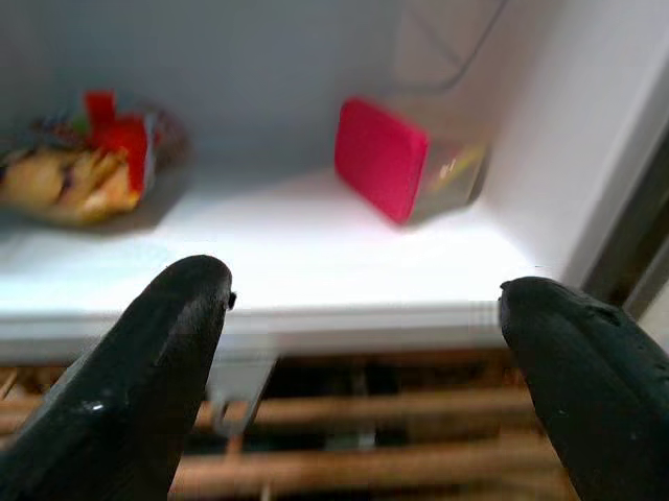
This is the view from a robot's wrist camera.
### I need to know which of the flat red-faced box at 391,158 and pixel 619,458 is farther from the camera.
The flat red-faced box at 391,158

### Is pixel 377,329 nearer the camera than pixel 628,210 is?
No

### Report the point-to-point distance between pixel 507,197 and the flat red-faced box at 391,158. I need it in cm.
7.7 centimetres

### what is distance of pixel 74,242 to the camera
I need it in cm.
26.3 centimetres

